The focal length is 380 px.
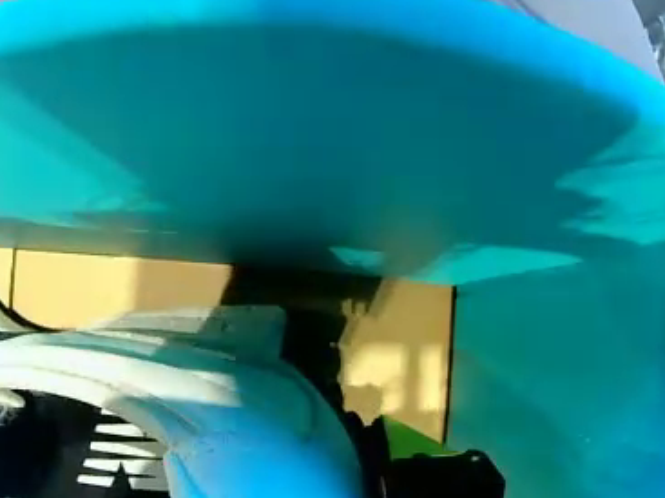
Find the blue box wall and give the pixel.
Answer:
(318, 120)

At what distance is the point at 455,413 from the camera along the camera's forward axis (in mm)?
147

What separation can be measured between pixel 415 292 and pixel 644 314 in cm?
10.5

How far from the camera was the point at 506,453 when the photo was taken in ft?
0.35

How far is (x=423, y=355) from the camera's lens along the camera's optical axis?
158 millimetres

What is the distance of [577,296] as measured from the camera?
8.6 centimetres

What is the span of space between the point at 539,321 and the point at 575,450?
4.1 centimetres

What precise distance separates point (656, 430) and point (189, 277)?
0.16 m

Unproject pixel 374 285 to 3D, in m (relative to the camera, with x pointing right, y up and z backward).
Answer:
(0.017, -0.015, -0.160)

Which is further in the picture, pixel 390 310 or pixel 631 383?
pixel 390 310

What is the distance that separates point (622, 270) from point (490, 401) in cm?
7.5

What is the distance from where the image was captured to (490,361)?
0.417ft

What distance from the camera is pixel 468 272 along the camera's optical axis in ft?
0.44

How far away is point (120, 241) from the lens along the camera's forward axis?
0.404 feet

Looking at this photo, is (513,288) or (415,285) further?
(415,285)

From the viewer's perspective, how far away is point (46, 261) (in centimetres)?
14.5

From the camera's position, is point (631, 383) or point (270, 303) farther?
point (270, 303)

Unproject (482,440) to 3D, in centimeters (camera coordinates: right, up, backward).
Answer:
(5.6, -7.2, -12.3)
